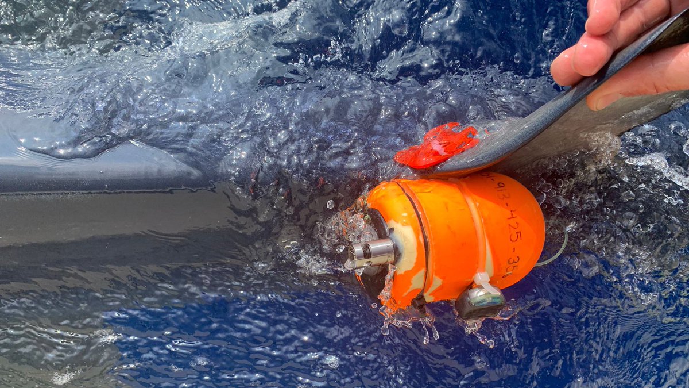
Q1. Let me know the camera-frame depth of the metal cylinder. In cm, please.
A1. Approx. 51.2 centimetres

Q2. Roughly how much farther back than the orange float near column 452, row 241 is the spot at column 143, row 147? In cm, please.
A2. Approx. 10.0 centimetres

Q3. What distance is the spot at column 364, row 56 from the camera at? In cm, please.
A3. Approx. 75.3 centimetres

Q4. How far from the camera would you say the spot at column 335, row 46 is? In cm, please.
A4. Approx. 75.6 centimetres

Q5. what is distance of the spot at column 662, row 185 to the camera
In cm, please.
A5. Approx. 63.7 centimetres

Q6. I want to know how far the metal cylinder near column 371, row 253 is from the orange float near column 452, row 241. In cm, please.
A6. Approx. 6.7 centimetres

